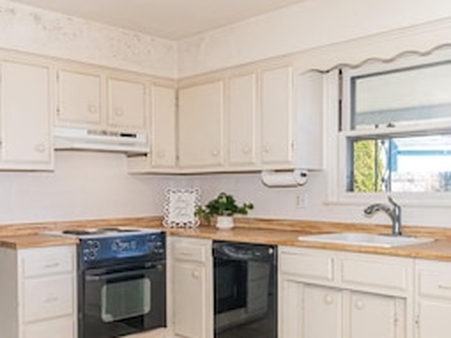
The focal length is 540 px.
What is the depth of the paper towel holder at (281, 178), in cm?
403.5
